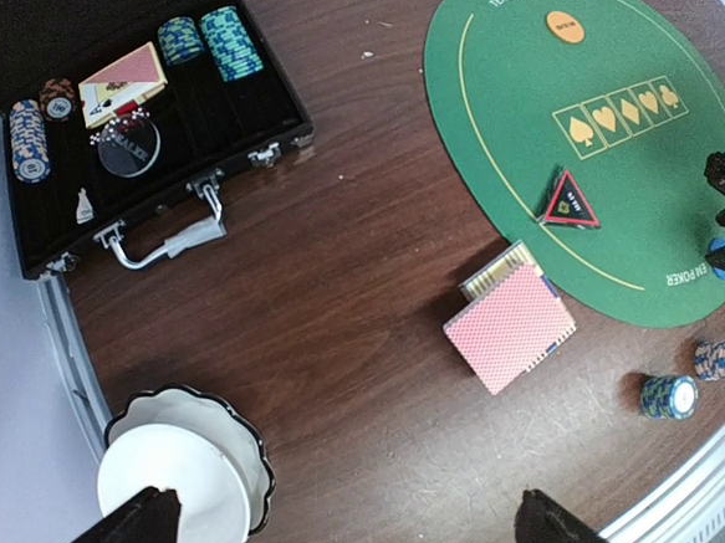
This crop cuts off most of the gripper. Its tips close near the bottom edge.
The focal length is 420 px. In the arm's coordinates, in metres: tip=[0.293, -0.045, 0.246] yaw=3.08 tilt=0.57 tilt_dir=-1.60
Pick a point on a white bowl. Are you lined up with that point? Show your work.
White bowl: at (162, 456)
Spot straight below the gripper: (347, 411)
Gap right in the image ≈ -0.126 m
Gap up in the image ≈ -0.030 m
Image right, in the arm's axes = (cos(yaw), sin(yaw)) = (cos(3.08), sin(3.08)) = (-0.998, 0.062)
Image up, in the arm's axes = (-sin(yaw), cos(yaw)) = (-0.062, -0.998)
Move = gap right × image right + gap up × image up = -0.126 × (-0.998, 0.062) + (-0.030) × (-0.062, -0.998) = (0.128, 0.022) m
Target = tip + move = (0.293, -0.045) + (0.128, 0.022) = (0.421, -0.023) m
Length of the move = √(0.128² + 0.022²) = 0.130 m
Lined up (within 0.02 m)? 0.130 ≥ 0.02, so no
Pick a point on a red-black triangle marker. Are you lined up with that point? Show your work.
Red-black triangle marker: at (568, 208)
Spot straight below the gripper: (347, 411)
Gap right in the image ≈ 0.202 m
Gap up in the image ≈ 0.173 m
Image right, in the arm's axes = (cos(yaw), sin(yaw)) = (cos(3.08), sin(3.08)) = (-0.998, 0.062)
Image up, in the arm's axes = (-sin(yaw), cos(yaw)) = (-0.062, -0.998)
Move = gap right × image right + gap up × image up = 0.202 × (-0.998, 0.062) + 0.173 × (-0.062, -0.998) = (-0.212, -0.160) m
Target = tip + move = (0.293, -0.045) + (-0.212, -0.160) = (0.081, -0.205) m
Length of the move = √((-0.212)² + (-0.160)²) = 0.266 m
Lined up (within 0.02 m)? 0.266 ≥ 0.02, so no
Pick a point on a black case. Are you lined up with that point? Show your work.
Black case: at (207, 118)
Spot straight below the gripper: (347, 411)
Gap right in the image ≈ -0.126 m
Gap up in the image ≈ 0.253 m
Image right, in the arm's axes = (cos(yaw), sin(yaw)) = (cos(3.08), sin(3.08)) = (-0.998, 0.062)
Image up, in the arm's axes = (-sin(yaw), cos(yaw)) = (-0.062, -0.998)
Move = gap right × image right + gap up × image up = -0.126 × (-0.998, 0.062) + 0.253 × (-0.062, -0.998) = (0.110, -0.260) m
Target = tip + move = (0.293, -0.045) + (0.110, -0.260) = (0.403, -0.305) m
Length of the move = √(0.110² + (-0.260)²) = 0.282 m
Lined up (within 0.02 m)? 0.282 ≥ 0.02, so no
